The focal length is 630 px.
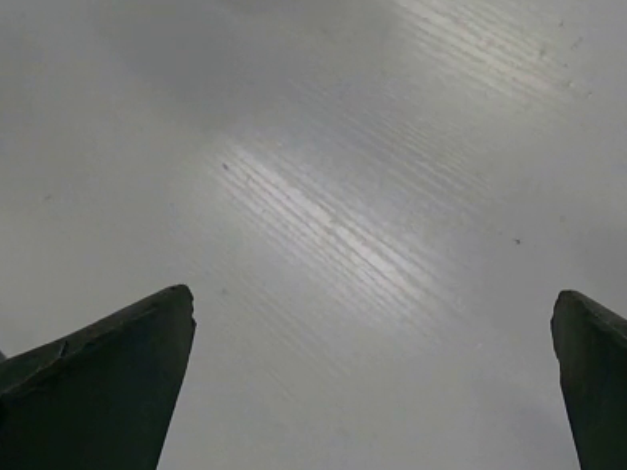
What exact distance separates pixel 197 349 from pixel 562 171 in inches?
8.60

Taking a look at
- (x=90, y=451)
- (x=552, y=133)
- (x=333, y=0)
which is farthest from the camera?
(x=333, y=0)

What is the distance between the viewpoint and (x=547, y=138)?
0.867 feet

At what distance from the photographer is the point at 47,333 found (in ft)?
1.385

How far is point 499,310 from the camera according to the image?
27.6 centimetres

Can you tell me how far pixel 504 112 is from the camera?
0.274 m

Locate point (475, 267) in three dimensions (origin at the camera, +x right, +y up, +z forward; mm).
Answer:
(74, -15, 282)

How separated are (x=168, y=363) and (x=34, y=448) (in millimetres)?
50

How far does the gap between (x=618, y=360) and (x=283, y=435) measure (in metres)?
0.258

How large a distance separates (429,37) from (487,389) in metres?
0.166

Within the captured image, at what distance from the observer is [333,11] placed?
0.316 m

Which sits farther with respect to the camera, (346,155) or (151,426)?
(346,155)

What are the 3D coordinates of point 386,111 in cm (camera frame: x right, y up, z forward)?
(3.6, 6.0, 30.3)

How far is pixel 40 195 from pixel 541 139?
315mm

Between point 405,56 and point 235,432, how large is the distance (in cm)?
21.7

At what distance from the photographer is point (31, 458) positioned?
92mm

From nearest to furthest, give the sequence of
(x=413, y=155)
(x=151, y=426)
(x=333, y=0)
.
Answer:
(x=151, y=426) → (x=413, y=155) → (x=333, y=0)

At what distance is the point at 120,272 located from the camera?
1.279ft

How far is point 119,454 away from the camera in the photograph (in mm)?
118

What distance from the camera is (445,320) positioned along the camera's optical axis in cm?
28.9

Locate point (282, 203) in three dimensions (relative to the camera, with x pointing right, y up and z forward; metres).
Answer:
(-0.015, 0.016, 0.333)

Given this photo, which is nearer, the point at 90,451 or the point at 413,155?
the point at 90,451

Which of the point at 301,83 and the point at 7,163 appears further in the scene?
the point at 7,163
